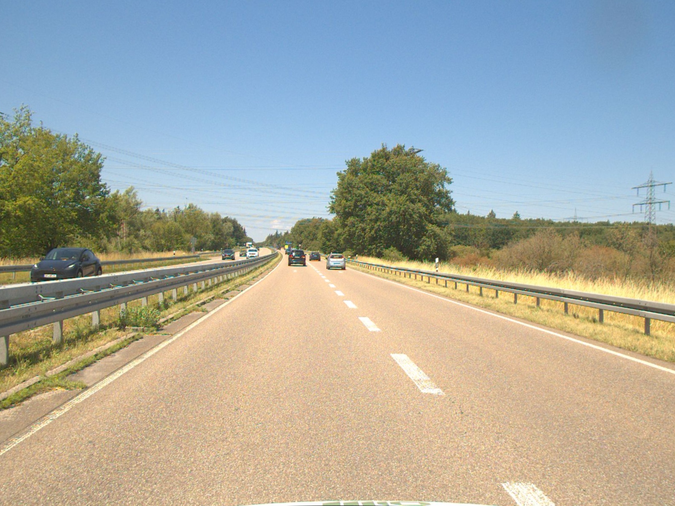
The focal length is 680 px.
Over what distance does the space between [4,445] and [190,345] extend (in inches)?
234

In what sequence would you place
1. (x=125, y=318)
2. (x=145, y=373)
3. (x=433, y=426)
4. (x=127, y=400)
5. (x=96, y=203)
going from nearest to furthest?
(x=433, y=426) < (x=127, y=400) < (x=145, y=373) < (x=125, y=318) < (x=96, y=203)

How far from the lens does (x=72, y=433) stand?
5.76 meters

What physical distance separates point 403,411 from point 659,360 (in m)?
5.36

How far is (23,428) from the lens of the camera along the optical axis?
5918 mm

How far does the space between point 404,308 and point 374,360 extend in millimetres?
9983

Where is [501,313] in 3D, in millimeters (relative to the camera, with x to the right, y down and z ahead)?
(4363, 1537, 18065)

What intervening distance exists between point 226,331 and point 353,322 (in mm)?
3202

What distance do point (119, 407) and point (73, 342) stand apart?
4.64m

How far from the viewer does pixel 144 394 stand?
7308 millimetres

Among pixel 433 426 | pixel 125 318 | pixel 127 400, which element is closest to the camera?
pixel 433 426

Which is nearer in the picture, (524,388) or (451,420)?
(451,420)

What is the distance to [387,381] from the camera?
27.3 feet

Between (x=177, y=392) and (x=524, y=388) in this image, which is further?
(x=524, y=388)

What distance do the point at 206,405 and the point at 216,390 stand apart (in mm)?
753

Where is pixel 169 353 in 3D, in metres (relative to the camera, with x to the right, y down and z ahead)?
(-2.53, 1.44, 10.25)

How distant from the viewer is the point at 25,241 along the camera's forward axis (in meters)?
62.5

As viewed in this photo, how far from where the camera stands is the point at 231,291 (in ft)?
87.4

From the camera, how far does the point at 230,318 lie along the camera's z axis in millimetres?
15785

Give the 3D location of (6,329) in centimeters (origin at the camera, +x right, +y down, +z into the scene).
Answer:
(-391, 86, 807)

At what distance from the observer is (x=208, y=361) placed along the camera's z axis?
9614 mm

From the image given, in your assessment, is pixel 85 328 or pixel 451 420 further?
pixel 85 328

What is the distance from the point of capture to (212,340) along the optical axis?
11855mm
